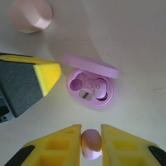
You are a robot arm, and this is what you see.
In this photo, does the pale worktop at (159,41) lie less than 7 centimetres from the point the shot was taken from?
Nope.
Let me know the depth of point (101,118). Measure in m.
0.17
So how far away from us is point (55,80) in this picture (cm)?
16
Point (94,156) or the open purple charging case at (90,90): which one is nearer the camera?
point (94,156)
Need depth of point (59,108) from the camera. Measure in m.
0.19
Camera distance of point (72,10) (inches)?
7
